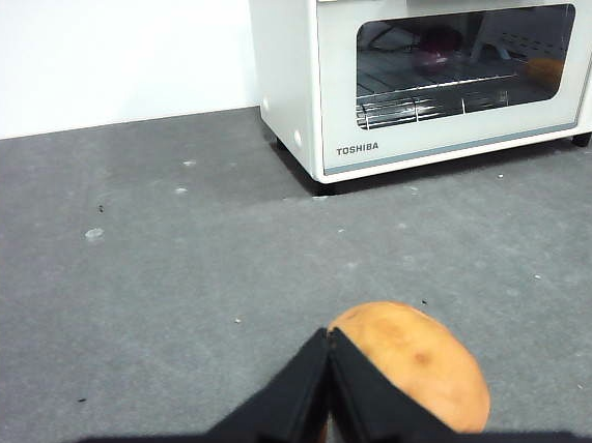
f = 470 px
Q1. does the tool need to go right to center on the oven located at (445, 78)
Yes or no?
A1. yes

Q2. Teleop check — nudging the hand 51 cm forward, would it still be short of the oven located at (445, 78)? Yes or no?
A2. no

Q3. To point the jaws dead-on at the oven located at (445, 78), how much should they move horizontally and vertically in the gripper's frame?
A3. right by 10.6 cm, up by 6.7 cm

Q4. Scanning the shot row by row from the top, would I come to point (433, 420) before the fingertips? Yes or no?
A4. no

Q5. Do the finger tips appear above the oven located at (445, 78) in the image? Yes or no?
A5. no

